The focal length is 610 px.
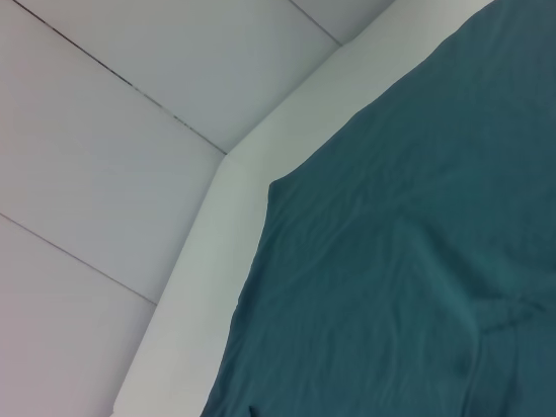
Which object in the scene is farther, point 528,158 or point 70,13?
point 70,13

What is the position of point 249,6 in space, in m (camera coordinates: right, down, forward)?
(-0.047, -0.338, 1.031)

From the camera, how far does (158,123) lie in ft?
4.150

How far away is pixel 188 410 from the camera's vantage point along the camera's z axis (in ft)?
2.340

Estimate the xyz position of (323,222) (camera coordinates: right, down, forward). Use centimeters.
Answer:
(5.2, 1.6, 69.3)

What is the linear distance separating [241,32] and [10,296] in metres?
0.576

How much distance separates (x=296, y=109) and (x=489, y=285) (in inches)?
27.71

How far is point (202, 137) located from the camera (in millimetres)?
1318

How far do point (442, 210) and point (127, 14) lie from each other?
0.813 m

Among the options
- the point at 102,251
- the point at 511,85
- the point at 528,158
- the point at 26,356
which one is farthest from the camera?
the point at 102,251

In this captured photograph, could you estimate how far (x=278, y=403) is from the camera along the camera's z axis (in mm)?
548

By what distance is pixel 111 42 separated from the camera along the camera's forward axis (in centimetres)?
117.5

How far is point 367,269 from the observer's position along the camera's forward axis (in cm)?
55.2

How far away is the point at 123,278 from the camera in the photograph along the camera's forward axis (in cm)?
109.7

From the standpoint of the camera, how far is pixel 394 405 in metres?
0.415

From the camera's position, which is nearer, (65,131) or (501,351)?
(501,351)

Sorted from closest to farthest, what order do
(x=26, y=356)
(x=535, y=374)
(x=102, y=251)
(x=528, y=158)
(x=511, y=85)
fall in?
1. (x=535, y=374)
2. (x=528, y=158)
3. (x=511, y=85)
4. (x=26, y=356)
5. (x=102, y=251)

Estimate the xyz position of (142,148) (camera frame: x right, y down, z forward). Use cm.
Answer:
(-26.8, -11.9, 122.2)

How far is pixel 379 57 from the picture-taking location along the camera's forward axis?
857mm

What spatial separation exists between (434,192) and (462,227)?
6.8cm

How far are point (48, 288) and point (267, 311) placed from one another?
48.9 cm

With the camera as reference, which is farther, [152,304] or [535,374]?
[152,304]

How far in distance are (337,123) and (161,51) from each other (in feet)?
1.541
